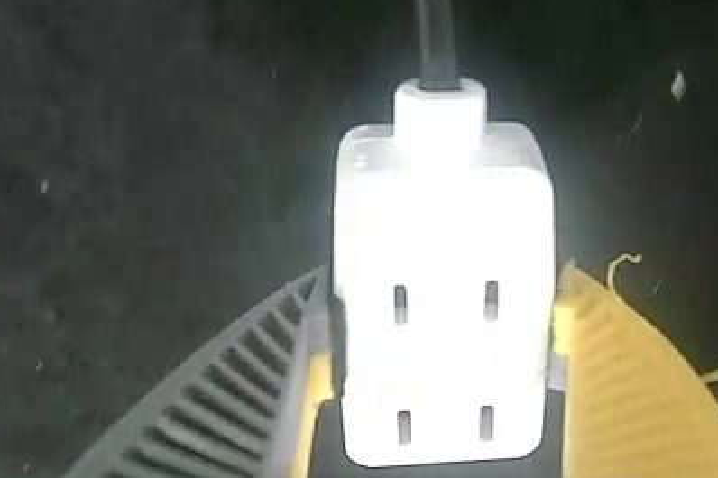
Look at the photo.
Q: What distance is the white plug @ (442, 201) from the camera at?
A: 11.1 cm
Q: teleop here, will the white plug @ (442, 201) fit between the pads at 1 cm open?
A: Nope
